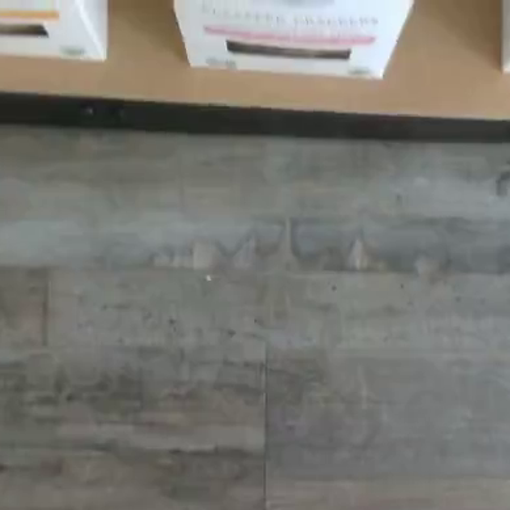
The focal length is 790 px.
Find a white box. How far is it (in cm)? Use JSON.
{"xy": [341, 38], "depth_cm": 42.9}
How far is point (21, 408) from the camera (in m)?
0.537
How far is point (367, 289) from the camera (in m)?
0.558
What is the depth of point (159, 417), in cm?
54.2
